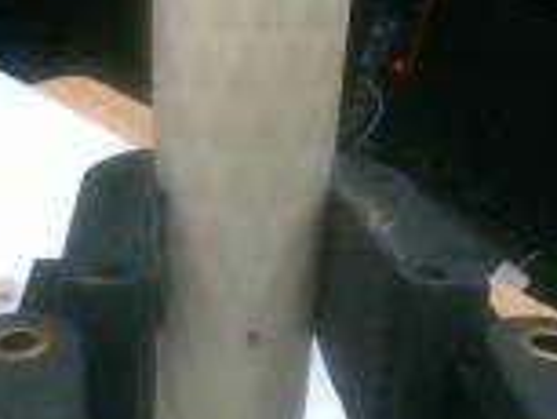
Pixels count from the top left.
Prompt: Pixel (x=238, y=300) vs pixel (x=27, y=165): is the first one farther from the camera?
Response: no

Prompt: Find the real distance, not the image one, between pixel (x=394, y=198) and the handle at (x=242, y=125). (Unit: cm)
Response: approx. 2 cm

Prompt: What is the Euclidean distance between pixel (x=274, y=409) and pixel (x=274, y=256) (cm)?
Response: approx. 2 cm

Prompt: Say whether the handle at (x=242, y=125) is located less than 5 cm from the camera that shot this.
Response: no

